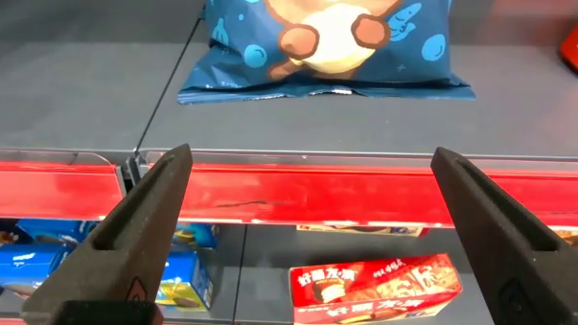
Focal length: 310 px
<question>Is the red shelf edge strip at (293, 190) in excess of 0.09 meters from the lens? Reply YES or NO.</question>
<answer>YES.</answer>
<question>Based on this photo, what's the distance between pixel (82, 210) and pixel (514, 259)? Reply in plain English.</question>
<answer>The distance is about 0.244 meters.</answer>
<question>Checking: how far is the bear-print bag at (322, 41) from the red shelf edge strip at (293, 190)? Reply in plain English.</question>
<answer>I'd say 0.089 meters.</answer>
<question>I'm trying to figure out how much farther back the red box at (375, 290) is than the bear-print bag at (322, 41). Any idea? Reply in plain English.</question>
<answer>The red box at (375, 290) is farther by 0.239 meters.</answer>
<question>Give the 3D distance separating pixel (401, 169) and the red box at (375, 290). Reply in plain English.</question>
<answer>0.290 meters</answer>
